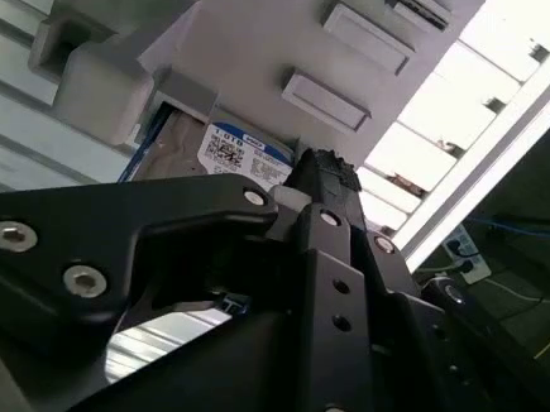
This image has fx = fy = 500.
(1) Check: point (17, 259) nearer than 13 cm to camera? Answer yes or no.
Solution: Yes
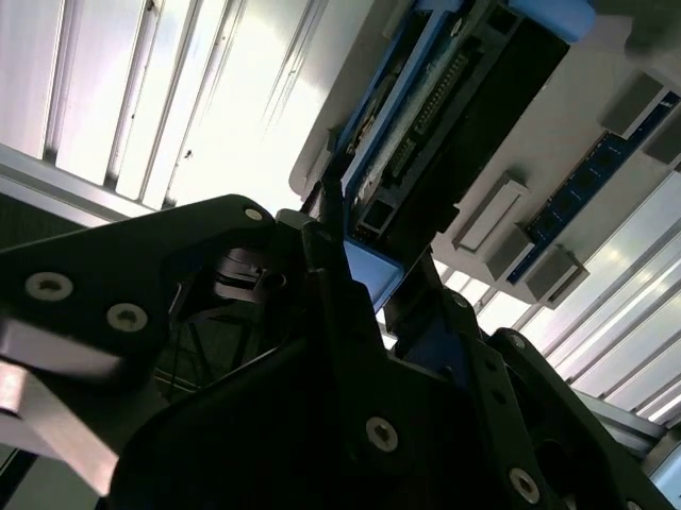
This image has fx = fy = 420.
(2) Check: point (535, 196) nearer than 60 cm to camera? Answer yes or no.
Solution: Yes
